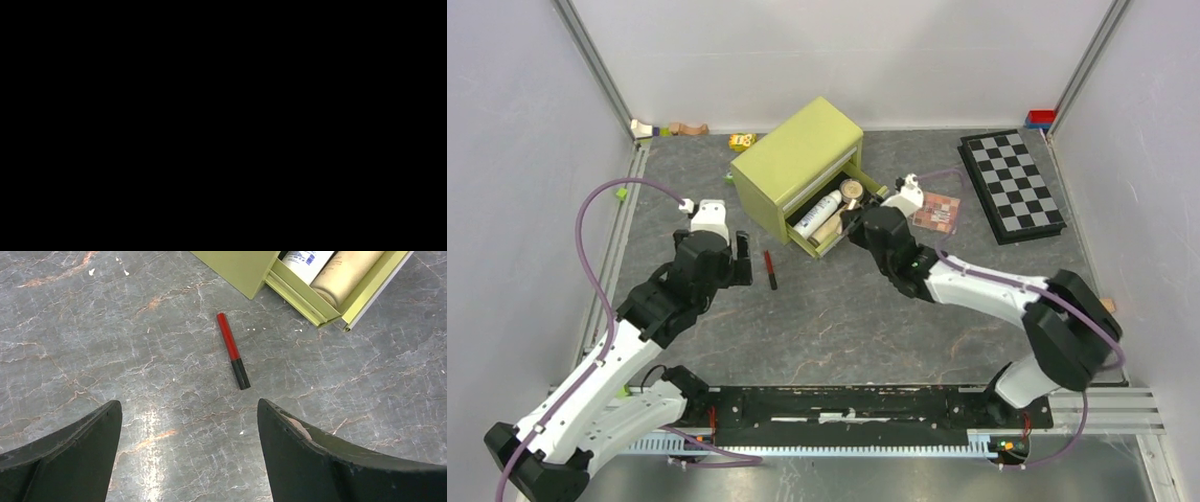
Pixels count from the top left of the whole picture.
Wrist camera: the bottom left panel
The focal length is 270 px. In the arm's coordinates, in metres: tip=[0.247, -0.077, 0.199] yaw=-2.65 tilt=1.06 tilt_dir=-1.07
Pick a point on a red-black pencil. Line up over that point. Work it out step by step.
Red-black pencil: pixel (232, 351)
Spot straight below the gripper: (191, 413)
Error right in the picture: about 0.050 m
Error up in the picture: about 0.075 m
Picture right, in the arm's axes = (cos(yaw), sin(yaw)) = (cos(-2.65), sin(-2.65)) = (-0.882, -0.472)
Picture up, in the arm's axes = (-sin(yaw), cos(yaw)) = (0.472, -0.882)
Move = error right * picture right + error up * picture up = 0.050 * (-0.882, -0.472) + 0.075 * (0.472, -0.882) = (-0.009, -0.090) m
Target = tip + move = (0.247, -0.077) + (-0.009, -0.090) = (0.238, -0.167) m
Distance to move = sqrt((-0.009)^2 + (-0.090)^2) = 0.090 m
Lined up before the move (within 0.02 m)? 0.090 >= 0.02, so no
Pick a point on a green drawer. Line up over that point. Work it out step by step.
Green drawer: pixel (303, 296)
Spot straight below the gripper: (191, 413)
Error right in the picture: about 0.128 m
Error up in the picture: about 0.130 m
Picture right, in the arm's axes = (cos(yaw), sin(yaw)) = (cos(-2.65), sin(-2.65)) = (-0.882, -0.472)
Picture up, in the arm's axes = (-sin(yaw), cos(yaw)) = (0.472, -0.882)
Move = error right * picture right + error up * picture up = 0.128 * (-0.882, -0.472) + 0.130 * (0.472, -0.882) = (-0.052, -0.175) m
Target = tip + move = (0.247, -0.077) + (-0.052, -0.175) = (0.195, -0.252) m
Distance to move = sqrt((-0.052)^2 + (-0.175)^2) = 0.183 m
Lined up before the move (within 0.02 m)? 0.183 >= 0.02, so no
